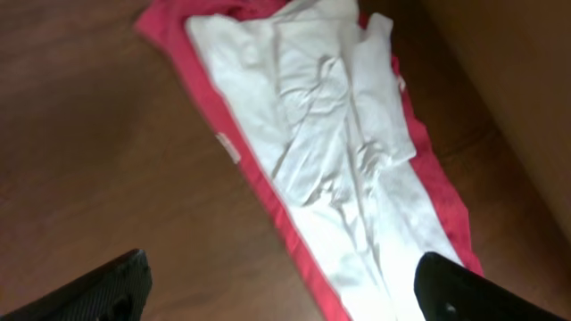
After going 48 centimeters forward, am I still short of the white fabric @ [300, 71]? no
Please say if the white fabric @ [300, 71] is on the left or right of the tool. Right for the white fabric @ [300, 71].
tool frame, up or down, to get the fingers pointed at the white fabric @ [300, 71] You'd move up.
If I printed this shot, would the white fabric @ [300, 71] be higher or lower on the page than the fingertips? The white fabric @ [300, 71] is higher in the shot.
